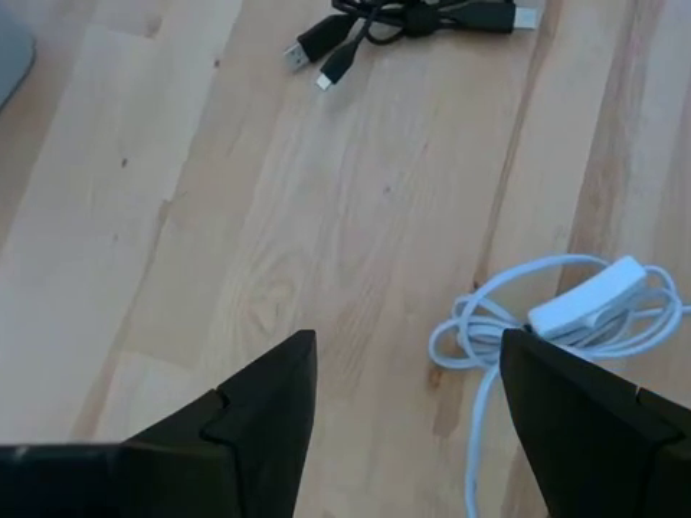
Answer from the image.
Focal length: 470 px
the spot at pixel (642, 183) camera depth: 26.5 cm
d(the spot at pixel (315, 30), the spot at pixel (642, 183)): 21.4 cm
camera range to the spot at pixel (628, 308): 22.8 cm
